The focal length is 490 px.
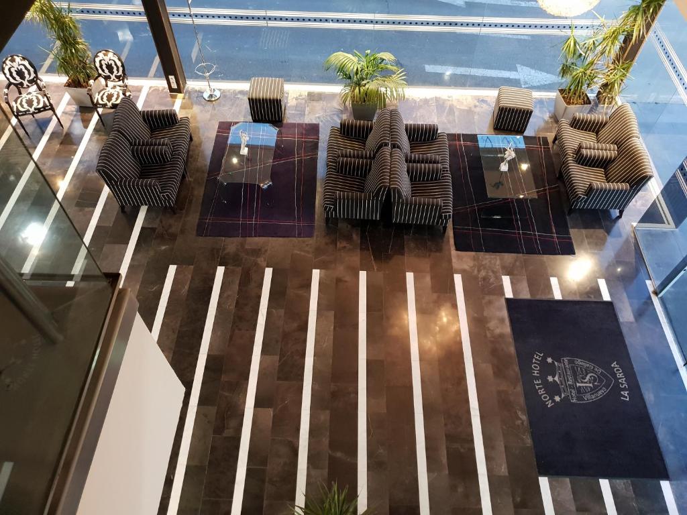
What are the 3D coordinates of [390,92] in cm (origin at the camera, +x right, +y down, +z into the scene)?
(82, -284, 844)

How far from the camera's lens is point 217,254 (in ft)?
23.2

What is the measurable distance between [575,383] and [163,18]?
27.2ft

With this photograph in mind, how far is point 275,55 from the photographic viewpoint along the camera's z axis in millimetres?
8961

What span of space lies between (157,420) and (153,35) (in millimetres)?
6673

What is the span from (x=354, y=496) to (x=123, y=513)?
245 centimetres

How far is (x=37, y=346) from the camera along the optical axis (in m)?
2.65

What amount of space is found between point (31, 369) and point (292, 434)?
3.53 metres

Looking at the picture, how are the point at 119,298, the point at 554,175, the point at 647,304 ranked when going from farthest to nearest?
the point at 554,175 > the point at 647,304 > the point at 119,298

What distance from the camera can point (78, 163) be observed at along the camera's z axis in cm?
802

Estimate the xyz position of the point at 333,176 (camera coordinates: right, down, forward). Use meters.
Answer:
(-0.15, -1.23, 7.36)

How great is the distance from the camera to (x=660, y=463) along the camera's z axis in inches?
217

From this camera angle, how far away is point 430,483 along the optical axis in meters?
5.37

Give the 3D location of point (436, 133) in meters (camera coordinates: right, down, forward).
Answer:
(1.49, -2.00, 7.86)

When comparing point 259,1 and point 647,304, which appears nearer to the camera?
point 647,304

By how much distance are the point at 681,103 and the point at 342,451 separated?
7149 millimetres

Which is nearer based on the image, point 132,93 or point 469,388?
point 469,388

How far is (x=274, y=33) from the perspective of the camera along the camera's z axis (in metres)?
8.68

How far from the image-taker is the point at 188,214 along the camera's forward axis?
7484 mm

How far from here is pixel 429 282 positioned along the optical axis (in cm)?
681

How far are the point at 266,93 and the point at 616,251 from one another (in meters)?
6.12

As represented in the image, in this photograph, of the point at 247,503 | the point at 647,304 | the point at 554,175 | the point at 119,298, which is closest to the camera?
the point at 119,298

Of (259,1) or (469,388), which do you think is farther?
(259,1)
